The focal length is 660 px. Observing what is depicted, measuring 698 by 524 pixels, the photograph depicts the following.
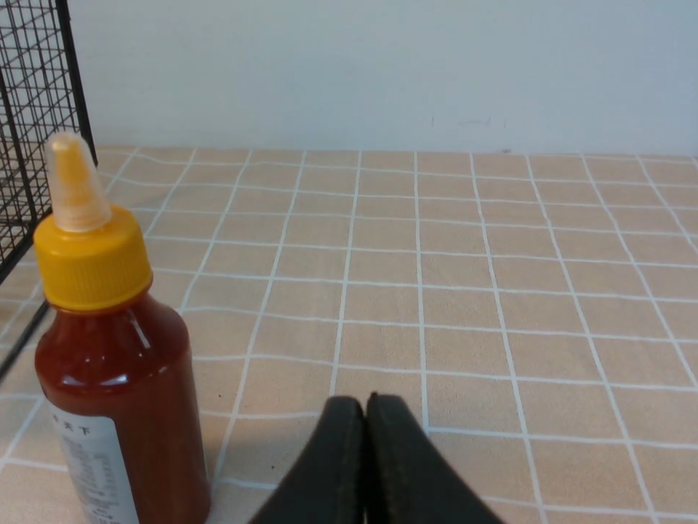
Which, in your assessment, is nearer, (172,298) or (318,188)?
(172,298)

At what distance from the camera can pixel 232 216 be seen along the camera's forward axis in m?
0.503

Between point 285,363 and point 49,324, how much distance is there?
0.472 feet

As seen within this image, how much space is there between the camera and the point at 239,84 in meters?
0.576

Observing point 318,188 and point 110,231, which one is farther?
point 318,188

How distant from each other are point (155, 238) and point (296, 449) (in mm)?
222

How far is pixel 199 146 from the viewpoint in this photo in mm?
611

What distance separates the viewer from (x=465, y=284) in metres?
0.435

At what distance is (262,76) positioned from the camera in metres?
0.570

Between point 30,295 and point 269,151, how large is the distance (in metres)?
0.255

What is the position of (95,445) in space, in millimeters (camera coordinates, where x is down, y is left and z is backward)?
(59, 81, -210)

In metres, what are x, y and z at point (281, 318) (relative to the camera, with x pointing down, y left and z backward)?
(0.034, 0.041, -0.401)

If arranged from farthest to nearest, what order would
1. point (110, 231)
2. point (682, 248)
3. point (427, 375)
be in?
point (682, 248)
point (427, 375)
point (110, 231)

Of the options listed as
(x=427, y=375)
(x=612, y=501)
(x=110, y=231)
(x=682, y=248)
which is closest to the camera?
(x=110, y=231)

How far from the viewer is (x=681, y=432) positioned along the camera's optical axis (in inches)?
13.10

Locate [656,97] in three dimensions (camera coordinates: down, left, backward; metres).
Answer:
(-0.139, -0.261, -0.568)

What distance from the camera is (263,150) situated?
23.74 inches

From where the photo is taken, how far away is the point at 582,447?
1.059 ft

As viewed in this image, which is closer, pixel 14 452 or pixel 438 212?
pixel 14 452

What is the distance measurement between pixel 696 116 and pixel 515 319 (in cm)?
30.7

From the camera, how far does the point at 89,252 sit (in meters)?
0.185

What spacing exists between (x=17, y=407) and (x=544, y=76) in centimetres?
46.4

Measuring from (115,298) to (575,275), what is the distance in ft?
1.100
